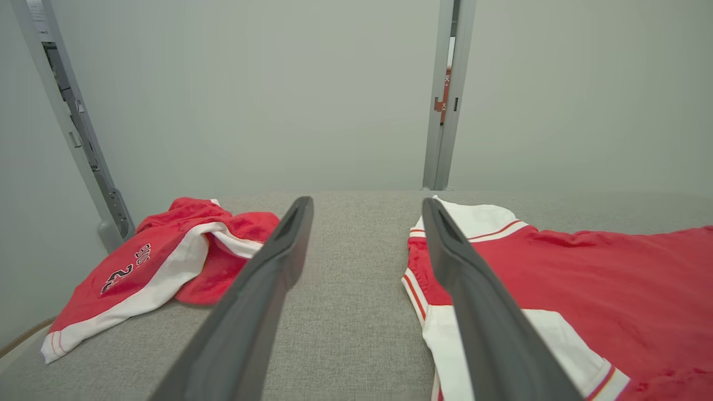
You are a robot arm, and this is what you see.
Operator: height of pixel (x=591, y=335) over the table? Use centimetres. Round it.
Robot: It's 0 cm up.
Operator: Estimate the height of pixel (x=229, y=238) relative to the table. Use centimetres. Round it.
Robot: Its height is 7 cm.
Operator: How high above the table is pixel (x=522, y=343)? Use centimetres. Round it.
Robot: Its height is 17 cm.
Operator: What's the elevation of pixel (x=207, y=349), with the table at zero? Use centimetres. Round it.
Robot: Its height is 17 cm.
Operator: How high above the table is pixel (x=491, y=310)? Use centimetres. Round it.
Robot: Its height is 17 cm.
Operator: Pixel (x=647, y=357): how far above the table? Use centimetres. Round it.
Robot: It's 0 cm up.
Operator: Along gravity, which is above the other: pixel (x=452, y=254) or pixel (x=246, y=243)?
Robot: Pixel (x=452, y=254) is higher.
